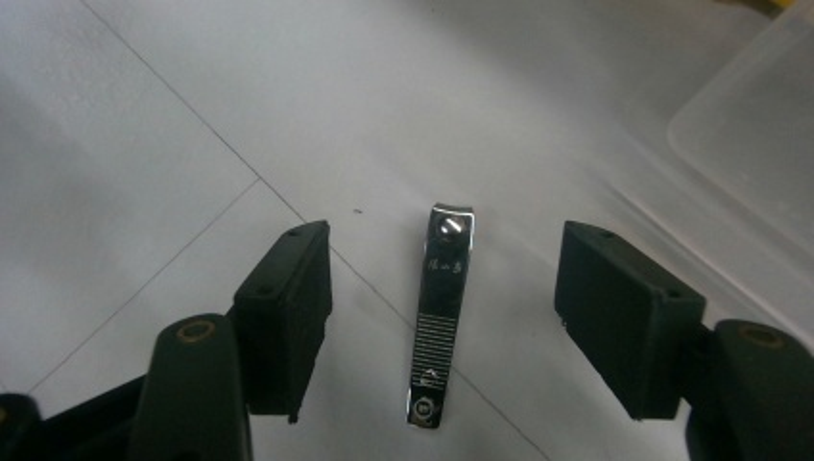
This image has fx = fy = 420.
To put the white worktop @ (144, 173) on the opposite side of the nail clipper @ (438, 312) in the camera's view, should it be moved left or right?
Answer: Right
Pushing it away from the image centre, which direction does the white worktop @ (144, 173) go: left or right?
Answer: Left
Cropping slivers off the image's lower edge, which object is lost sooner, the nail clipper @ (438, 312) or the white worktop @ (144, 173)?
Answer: The nail clipper
